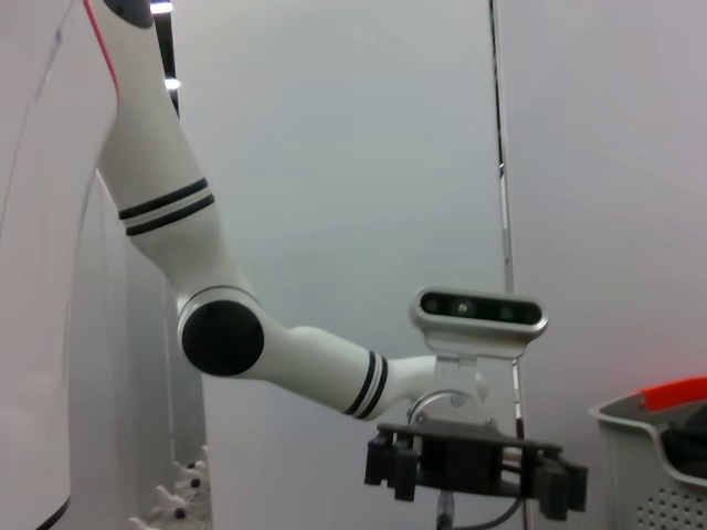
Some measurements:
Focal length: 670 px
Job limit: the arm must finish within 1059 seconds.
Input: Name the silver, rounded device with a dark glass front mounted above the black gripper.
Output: A depth camera
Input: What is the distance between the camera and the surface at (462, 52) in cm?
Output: 75.9 cm
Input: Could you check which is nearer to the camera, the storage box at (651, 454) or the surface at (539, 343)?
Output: The storage box at (651, 454)
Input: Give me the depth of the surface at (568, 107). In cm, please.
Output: 74.8 cm
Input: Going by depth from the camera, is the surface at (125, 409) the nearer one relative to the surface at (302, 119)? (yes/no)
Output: No
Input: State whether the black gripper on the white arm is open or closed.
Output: The gripper looks open, with its two black fingers spread apart.
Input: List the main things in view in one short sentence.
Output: A white robot arm with a camera and black gripper, pale wall panels, and a grey basket with a red handle are in view.
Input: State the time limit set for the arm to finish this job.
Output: 1059 seconds
